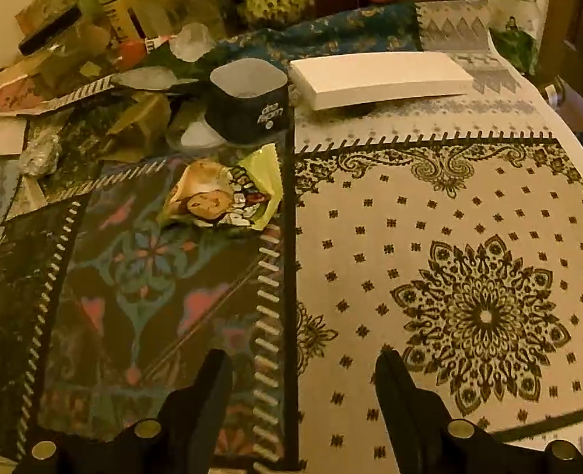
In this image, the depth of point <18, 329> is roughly 9.1 inches.
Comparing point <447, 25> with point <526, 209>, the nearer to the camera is point <526, 209>.
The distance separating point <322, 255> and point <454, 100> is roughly 7.1 inches.
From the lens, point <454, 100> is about 10.3 inches away.
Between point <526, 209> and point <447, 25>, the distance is 8.8 inches.
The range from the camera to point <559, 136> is 8.8 inches.
